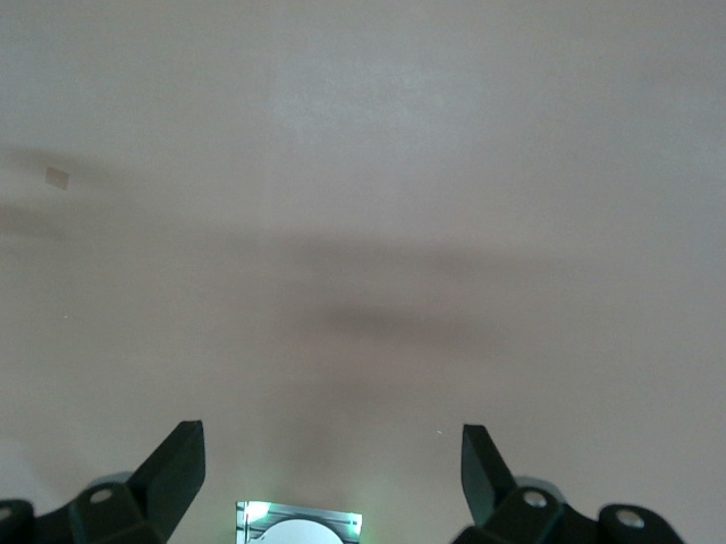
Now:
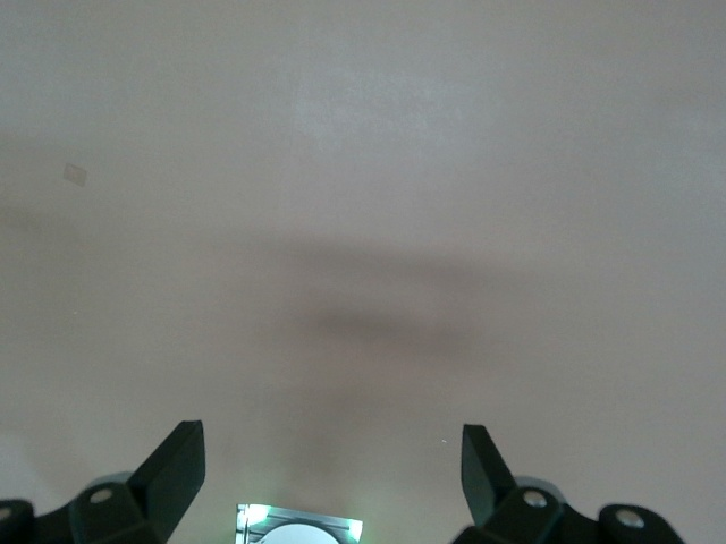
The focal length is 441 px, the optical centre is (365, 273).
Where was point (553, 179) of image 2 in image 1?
[538, 163]
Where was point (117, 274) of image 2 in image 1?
[105, 277]
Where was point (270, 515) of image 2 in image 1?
[270, 511]
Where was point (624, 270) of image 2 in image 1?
[615, 252]
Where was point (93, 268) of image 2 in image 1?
[81, 271]
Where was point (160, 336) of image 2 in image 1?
[151, 337]
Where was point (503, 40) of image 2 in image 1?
[481, 22]
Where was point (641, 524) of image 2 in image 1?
on the gripper
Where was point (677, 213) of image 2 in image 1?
[667, 192]
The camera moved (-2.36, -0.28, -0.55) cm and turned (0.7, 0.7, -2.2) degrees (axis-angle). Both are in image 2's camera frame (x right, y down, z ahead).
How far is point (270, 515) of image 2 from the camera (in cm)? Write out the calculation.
In image 1: (270, 511)
Lens distortion: small
With the camera's turn undone = (270, 511) rotated by (-0.7, -0.7, 2.2) degrees = (254, 515)
Disparity in x = 254 - 270 = -16 px
Pixels from centre = 254 - 365 = -111 px
Depth = (focal length × move right - pixels from centre × move ahead) / disparity = (441 × (-2.36) - (-111) × (-0.55)) / (-16) = (-1040.76 - 61.05) / (-16) = -1101.81 / (-16) = 68.9 cm
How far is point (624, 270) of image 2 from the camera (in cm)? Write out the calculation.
In image 1: (615, 252)
Lens distortion: small
With the camera's turn undone = (615, 252) rotated by (-0.7, -0.7, 2.2) degrees = (608, 267)
Disparity in x = 608 - 624 = -16 px
Pixels from centre = 608 - 365 = 243 px
Depth = (focal length × move right - pixels from centre × move ahead) / disparity = (441 × (-2.36) - 243 × (-0.55)) / (-16) = (-1040.76 - (-133.65)) / (-16) = -907.11 / (-16) = 56.7 cm
